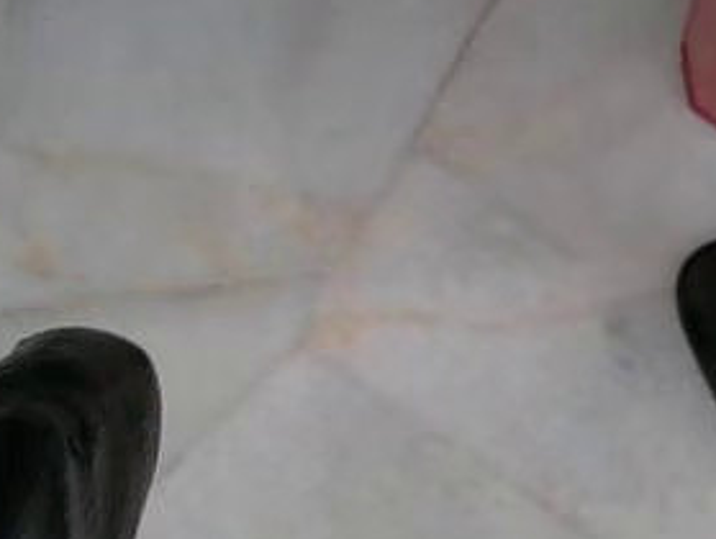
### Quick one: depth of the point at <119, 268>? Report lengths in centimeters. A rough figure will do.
I'd say 72 centimeters.

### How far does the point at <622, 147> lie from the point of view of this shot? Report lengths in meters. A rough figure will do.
The point at <622, 147> sits about 0.63 meters away.

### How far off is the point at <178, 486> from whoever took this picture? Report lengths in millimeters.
710 millimeters from the camera.

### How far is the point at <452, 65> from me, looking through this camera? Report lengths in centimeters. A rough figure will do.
Estimated at 66 centimeters.

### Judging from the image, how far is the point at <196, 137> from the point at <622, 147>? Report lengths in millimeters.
Around 279 millimeters.

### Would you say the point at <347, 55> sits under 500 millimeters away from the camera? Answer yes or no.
no

